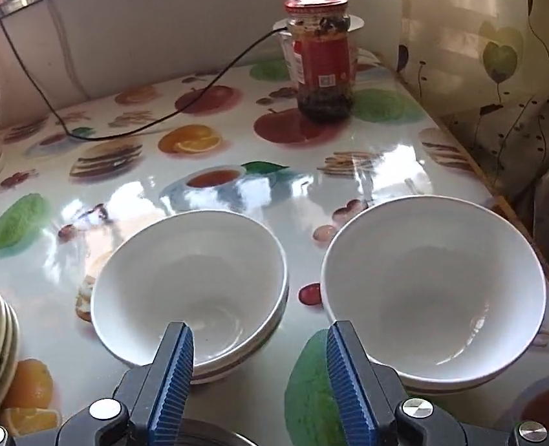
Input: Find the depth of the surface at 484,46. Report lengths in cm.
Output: 40.7 centimeters, roughly.
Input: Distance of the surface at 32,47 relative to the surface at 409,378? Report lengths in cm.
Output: Looks like 70.1 centimeters.
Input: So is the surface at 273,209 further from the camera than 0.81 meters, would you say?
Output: no
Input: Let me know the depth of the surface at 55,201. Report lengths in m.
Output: Around 0.393 meters.
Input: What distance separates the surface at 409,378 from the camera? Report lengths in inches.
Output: Roughly 5.6 inches from the viewpoint.
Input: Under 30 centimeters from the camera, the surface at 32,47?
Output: no
